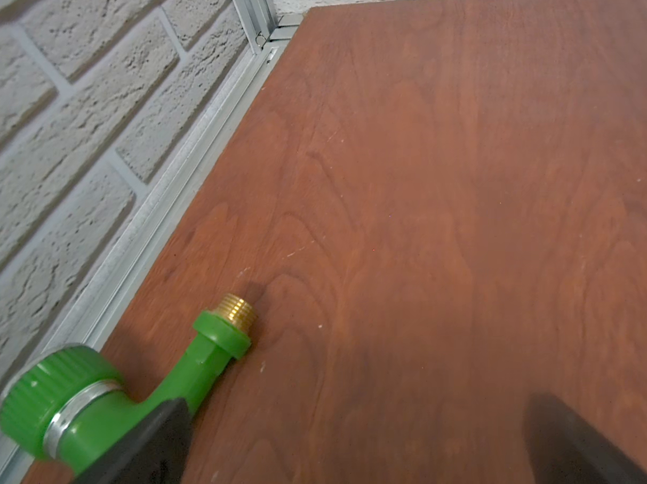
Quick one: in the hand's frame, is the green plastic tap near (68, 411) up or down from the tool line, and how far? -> Down: 1.9 inches
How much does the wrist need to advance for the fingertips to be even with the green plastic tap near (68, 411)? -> 1.2 inches
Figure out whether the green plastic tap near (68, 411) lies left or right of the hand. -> Left
